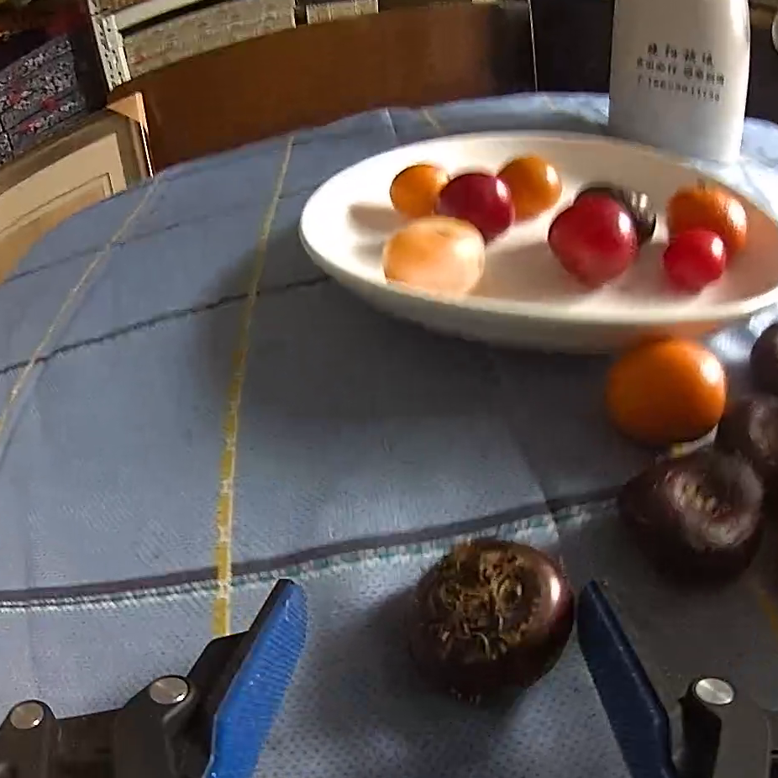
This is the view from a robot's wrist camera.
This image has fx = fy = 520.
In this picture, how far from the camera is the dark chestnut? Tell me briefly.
Roughly 10.9 centimeters from the viewpoint.
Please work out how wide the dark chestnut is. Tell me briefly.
It measures about 3.7 centimeters.
